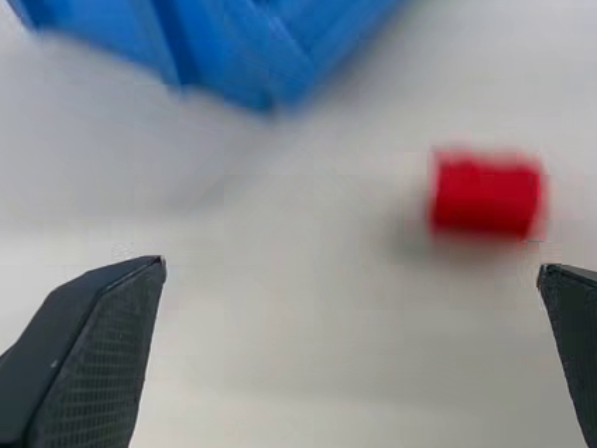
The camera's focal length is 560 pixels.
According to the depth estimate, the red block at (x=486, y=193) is 15.5cm from the camera.
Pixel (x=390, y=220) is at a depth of 17.5cm.
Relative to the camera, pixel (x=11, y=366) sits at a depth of 6.3cm.
